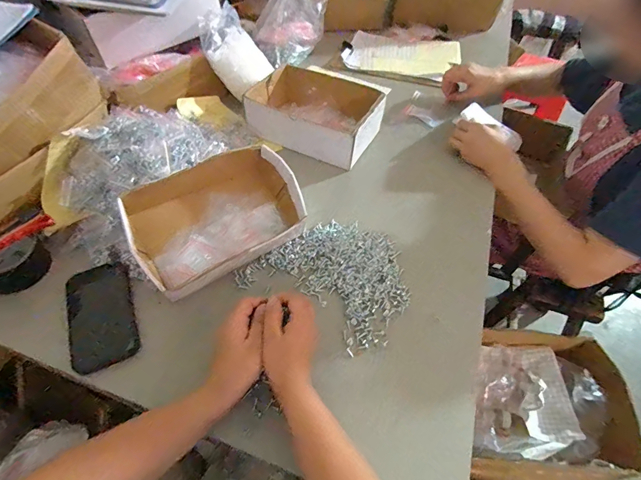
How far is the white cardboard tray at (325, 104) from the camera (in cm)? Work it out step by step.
Edge pixels: (246, 92), (377, 135)
Real span: about 29.6 cm
Apparent span = sqrt((377 - 246)^2 + (135 - 92)^2) = 138 px
Focal length: about 360 px
Distance = focal length * real span / apparent span = 360 * 29.6 / 138 = 77.2 cm
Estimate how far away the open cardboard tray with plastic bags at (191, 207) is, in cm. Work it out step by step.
Edge pixels: (132, 256), (294, 174)
Real span: about 28.2 cm
Apparent span = sqrt((294 - 132)^2 + (256 - 174)^2) = 182 px
Distance = focal length * real span / apparent span = 360 * 28.2 / 182 = 55.8 cm
